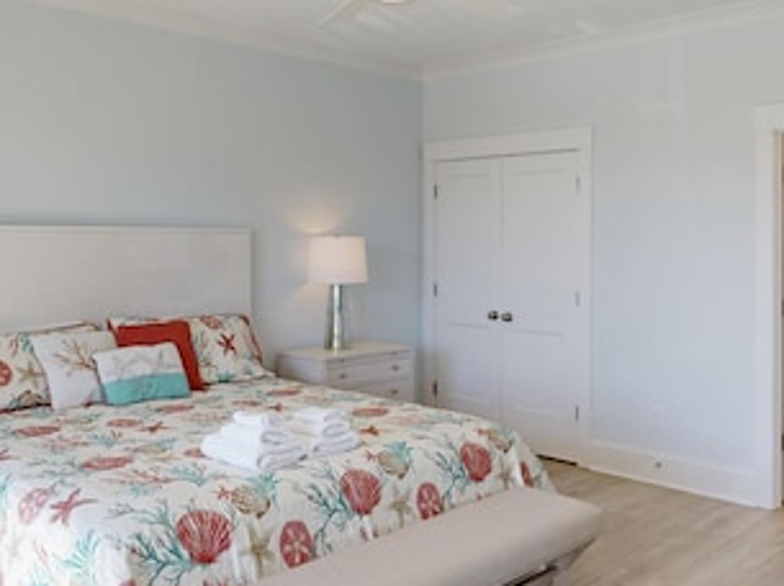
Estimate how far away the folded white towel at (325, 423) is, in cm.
300.1
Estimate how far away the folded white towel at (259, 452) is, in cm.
268.0
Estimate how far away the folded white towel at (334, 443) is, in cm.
286.7
